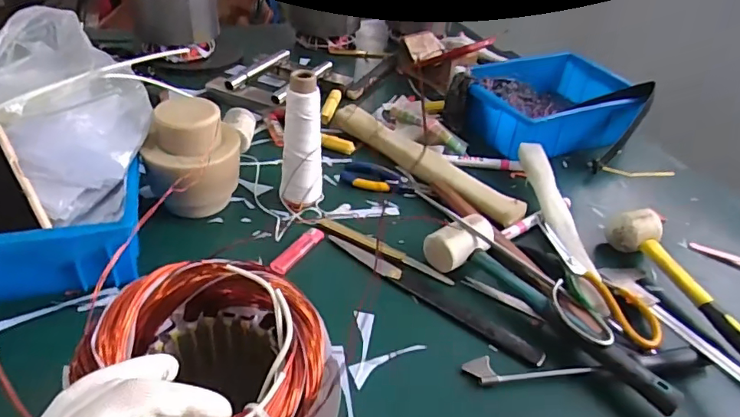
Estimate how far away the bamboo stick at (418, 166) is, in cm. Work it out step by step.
Edges: (336, 111), (521, 219)
Physical span ≈ 30.9 cm
Apparent span = √((521 − 336)² + (219 − 111)²) = 214 px
Focal length ≈ 520 px
Depth = focal length × physical span ÷ apparent span = 520 × 30.9 ÷ 214 = 75.1 cm
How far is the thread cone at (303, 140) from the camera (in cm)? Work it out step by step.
Edges: (300, 69), (300, 209)
Physical span ≈ 17.2 cm
Apparent span = 209 − 69 = 140 px
Depth = focal length × physical span ÷ apparent span = 520 × 17.2 ÷ 140 = 63.9 cm
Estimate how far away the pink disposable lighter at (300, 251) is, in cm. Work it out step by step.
Edges: (274, 271), (319, 229)
Physical span ≈ 7.1 cm
Apparent span = √((319 − 274)² + (271 − 229)²) = 62 px
Depth = focal length × physical span ÷ apparent span = 520 × 7.1 ÷ 62 = 59.5 cm
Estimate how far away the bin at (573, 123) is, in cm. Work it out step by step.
Edges: (466, 114), (653, 94)
Physical span ≈ 32.6 cm
Apparent span = √((653 − 466)² + (114 − 94)²) = 188 px
Depth = focal length × physical span ÷ apparent span = 520 × 32.6 ÷ 188 = 90.2 cm
